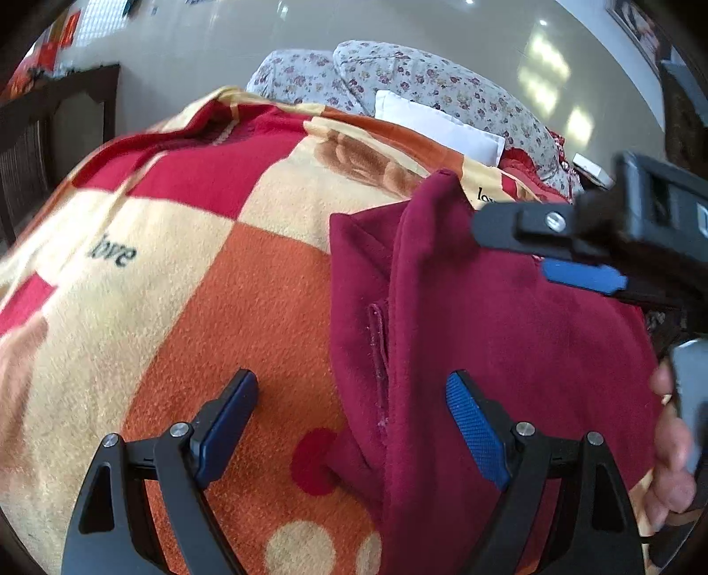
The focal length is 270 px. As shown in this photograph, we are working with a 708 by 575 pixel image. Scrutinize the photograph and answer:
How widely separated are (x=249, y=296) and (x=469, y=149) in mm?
728

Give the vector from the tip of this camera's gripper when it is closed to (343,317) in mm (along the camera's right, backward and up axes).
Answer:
(-4, -7, 25)

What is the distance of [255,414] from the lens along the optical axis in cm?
10.8

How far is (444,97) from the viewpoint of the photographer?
2.054ft

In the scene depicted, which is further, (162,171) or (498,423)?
(162,171)

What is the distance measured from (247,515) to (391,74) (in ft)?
3.03

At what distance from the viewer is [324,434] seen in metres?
0.12

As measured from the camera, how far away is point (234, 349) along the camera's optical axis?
121 millimetres

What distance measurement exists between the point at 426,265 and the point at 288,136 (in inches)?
9.43

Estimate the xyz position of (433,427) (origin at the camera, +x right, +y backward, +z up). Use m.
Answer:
(0.035, -0.103, -0.055)

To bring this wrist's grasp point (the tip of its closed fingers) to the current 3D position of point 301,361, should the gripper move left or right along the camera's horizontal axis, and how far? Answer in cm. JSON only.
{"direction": "left", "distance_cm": 2.5}

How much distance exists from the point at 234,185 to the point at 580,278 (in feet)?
0.79

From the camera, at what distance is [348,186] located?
19.9 cm

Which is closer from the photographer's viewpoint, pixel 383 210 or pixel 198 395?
pixel 198 395

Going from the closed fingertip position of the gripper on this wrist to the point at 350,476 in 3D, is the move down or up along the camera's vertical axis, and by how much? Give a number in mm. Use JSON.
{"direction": "down", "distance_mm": 42}

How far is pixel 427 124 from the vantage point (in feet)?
1.98

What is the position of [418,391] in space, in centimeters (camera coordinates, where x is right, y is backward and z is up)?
(2.7, -10.5, -3.9)

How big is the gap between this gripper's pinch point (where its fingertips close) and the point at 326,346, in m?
0.02

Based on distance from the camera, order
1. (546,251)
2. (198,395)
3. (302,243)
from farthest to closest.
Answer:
(302,243), (198,395), (546,251)

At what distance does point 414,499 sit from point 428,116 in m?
0.81

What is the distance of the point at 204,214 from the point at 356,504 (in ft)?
0.63

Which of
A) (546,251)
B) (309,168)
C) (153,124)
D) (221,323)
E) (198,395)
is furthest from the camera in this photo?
(153,124)

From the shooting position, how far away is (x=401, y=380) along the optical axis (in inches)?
4.05

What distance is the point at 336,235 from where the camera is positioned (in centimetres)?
15.4

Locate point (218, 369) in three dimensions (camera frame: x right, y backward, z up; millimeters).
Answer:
(-62, -112, -33)

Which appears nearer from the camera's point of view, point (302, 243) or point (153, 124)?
point (302, 243)

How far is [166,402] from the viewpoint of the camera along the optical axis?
0.09 metres
